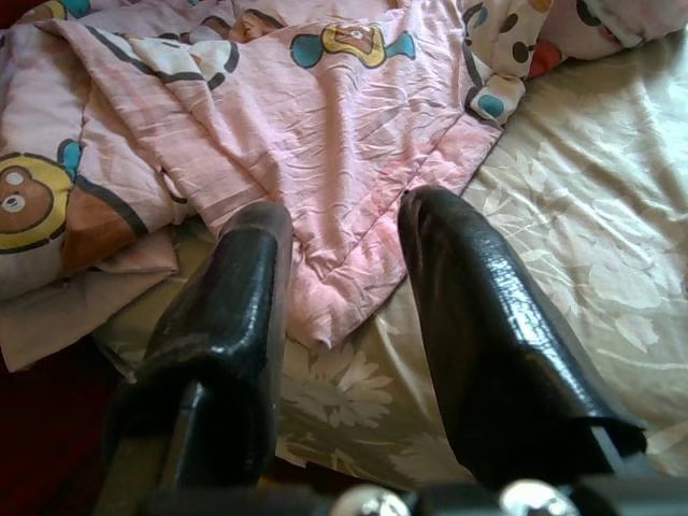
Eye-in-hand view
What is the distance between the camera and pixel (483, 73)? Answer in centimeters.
Around 46.8 centimeters.
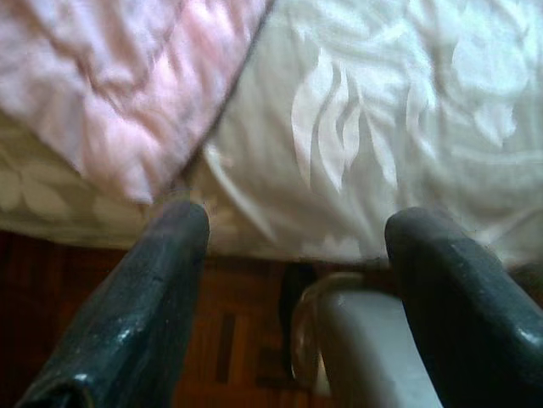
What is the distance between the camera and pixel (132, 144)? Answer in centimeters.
Around 20.6 centimeters.
